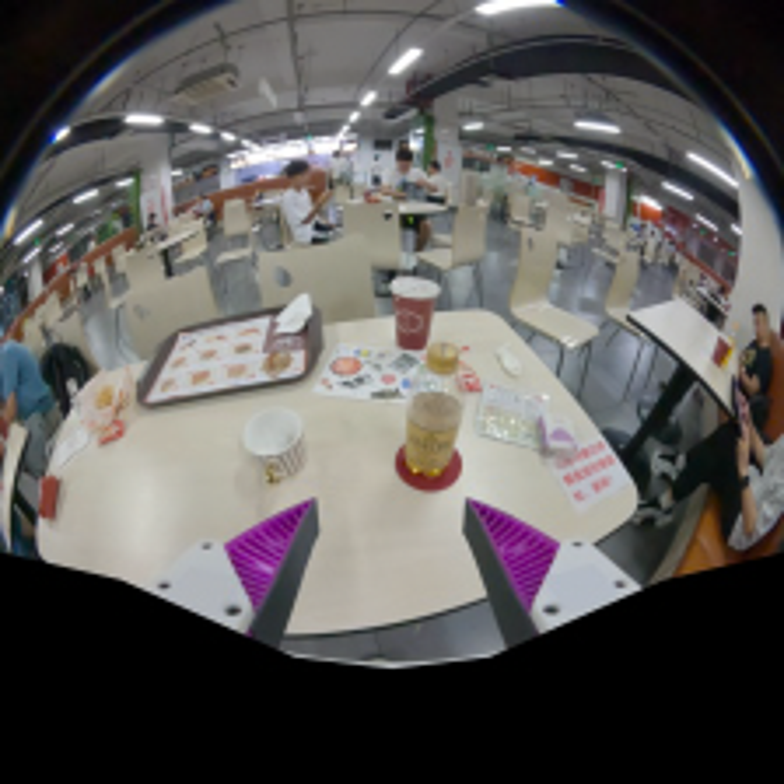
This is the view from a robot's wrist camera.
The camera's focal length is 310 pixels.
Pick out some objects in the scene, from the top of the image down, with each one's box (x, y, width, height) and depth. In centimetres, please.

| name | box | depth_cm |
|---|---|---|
| beige chair | [217, 200, 39, 70] | 292.9 |
| beige chair | [343, 203, 59, 67] | 161.3 |
| beige chair | [416, 206, 70, 98] | 172.0 |
| beige chair | [511, 231, 87, 143] | 141.6 |
| beige chair | [259, 238, 115, 84] | 86.3 |
| beige chair | [122, 266, 98, 94] | 71.5 |
| dark red paper cup | [392, 276, 49, 74] | 50.9 |
| crumpled white napkin | [276, 294, 36, 42] | 64.1 |
| brown serving tray | [136, 308, 186, 102] | 59.4 |
| sticker sheet | [147, 318, 161, 84] | 56.3 |
| clear bottle with yellow liquid | [406, 343, 60, 137] | 30.2 |
| sticker sheet | [315, 343, 109, 59] | 54.0 |
| white paper cup | [242, 410, 62, 70] | 40.3 |
| red and white sign | [553, 438, 77, 73] | 36.8 |
| red round coaster | [396, 444, 66, 50] | 38.1 |

